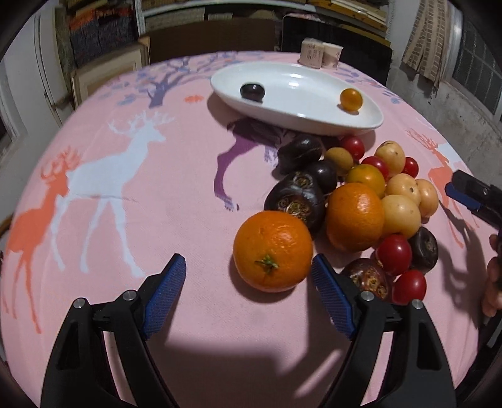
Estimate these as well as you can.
- To reach the orange fruit near (272, 244) starting at the dark purple fruit near (365, 272), which would be the wrong way to move in the image, right or left?
Options: left | right
- right
- To keep the dark purple fruit near (365, 272) in the shot while discarding one half, left or right, which half goes?
Options: left | right
- left
